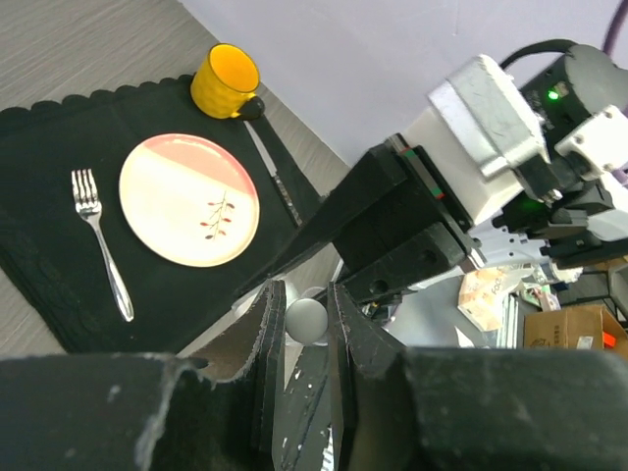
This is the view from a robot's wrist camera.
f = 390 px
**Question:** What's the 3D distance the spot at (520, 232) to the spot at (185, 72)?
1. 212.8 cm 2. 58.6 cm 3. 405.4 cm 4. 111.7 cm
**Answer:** 2

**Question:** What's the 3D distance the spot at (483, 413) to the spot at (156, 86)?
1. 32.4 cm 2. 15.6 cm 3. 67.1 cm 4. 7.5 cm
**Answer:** 3

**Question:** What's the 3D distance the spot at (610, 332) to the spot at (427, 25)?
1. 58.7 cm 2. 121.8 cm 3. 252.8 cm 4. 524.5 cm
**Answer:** 3

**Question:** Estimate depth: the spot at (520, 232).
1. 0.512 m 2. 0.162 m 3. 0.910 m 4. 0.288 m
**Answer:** 4

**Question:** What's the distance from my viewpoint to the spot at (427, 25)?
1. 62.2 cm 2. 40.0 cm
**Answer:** 1

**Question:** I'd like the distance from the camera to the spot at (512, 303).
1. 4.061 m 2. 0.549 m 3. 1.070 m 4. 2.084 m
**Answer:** 3

